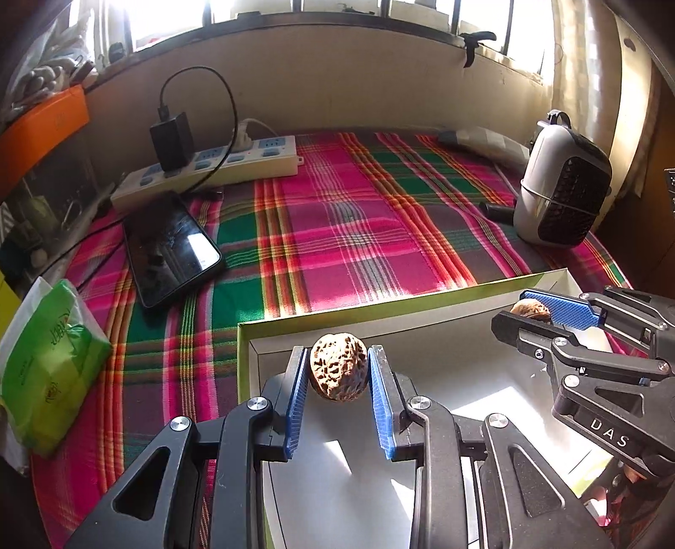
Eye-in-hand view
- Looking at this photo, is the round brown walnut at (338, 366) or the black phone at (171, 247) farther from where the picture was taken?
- the black phone
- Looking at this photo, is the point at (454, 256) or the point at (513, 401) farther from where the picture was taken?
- the point at (454, 256)
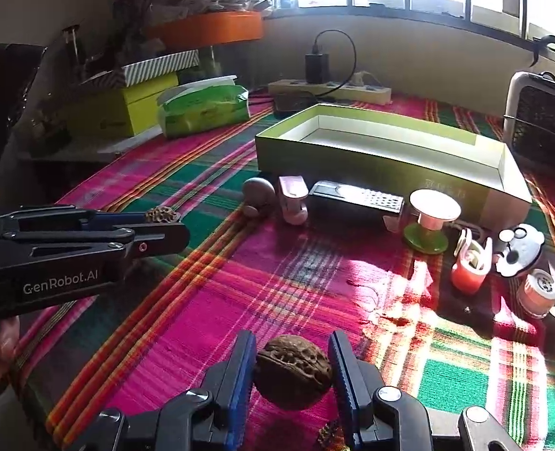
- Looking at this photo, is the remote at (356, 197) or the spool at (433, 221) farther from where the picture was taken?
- the remote
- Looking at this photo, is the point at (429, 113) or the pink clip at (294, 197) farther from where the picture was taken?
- the point at (429, 113)
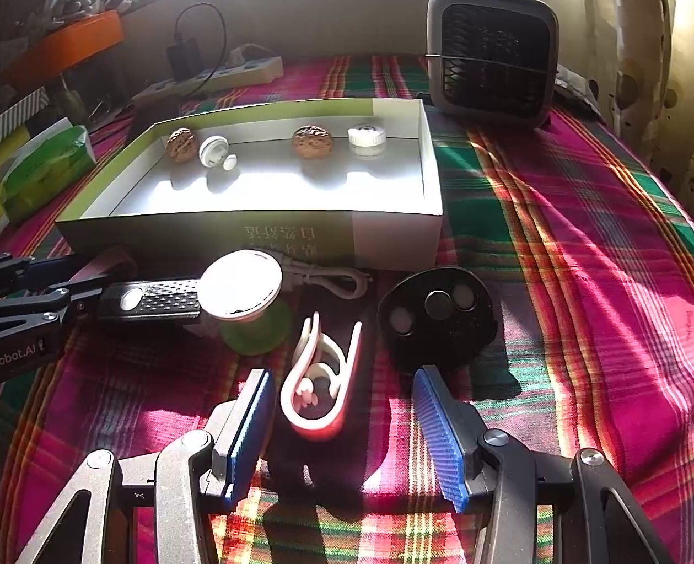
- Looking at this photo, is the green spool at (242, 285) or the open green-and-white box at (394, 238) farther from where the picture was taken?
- the open green-and-white box
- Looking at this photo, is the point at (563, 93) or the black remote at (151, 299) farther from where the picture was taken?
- the point at (563, 93)
